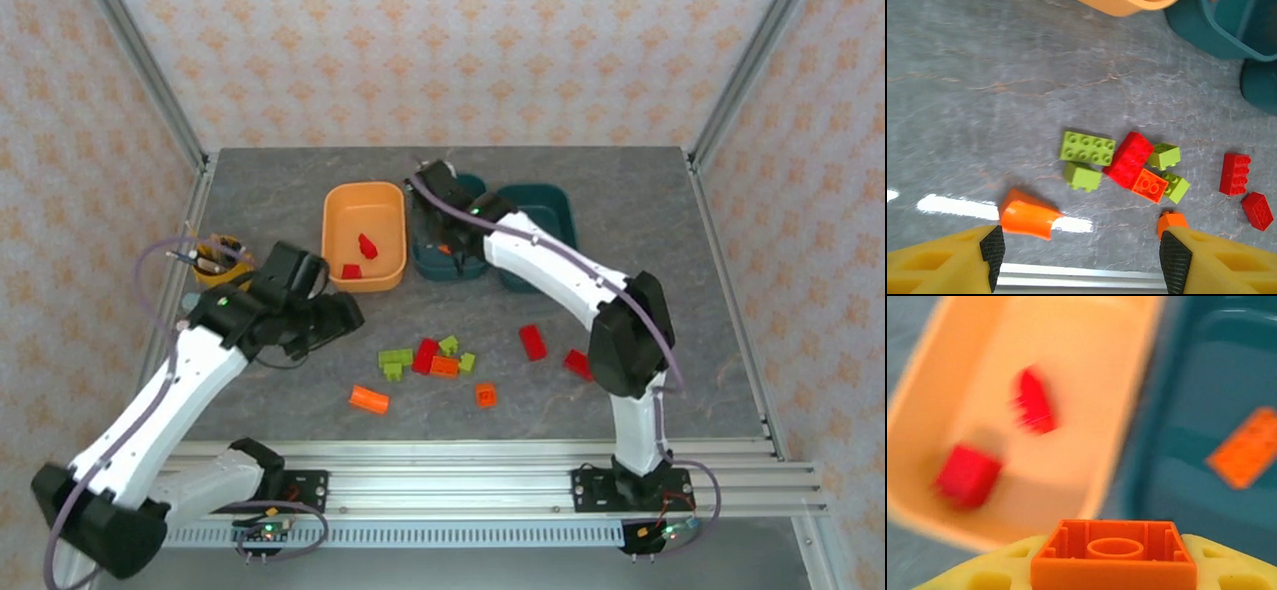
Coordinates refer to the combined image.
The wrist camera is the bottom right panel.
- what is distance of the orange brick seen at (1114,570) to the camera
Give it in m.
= 0.061
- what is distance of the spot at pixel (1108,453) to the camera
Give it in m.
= 0.221
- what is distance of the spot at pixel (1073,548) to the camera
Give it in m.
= 0.085
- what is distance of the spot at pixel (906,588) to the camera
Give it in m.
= 0.293
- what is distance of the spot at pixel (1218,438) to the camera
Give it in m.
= 0.271
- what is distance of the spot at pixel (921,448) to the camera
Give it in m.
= 0.285
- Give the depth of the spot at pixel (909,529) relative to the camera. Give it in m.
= 0.305
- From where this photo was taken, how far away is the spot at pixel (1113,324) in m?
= 0.312
